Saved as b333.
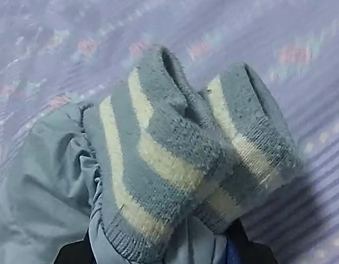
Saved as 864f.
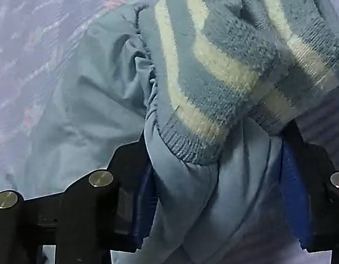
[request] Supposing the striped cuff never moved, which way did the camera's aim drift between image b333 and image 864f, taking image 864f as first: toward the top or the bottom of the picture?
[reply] the top
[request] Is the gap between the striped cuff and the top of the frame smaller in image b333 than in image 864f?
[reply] no
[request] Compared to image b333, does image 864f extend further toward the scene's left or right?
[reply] left
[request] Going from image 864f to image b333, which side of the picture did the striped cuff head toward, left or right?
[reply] left
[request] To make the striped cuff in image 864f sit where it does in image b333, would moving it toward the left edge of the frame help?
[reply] yes
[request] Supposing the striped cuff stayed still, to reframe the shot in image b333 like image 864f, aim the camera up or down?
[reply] down
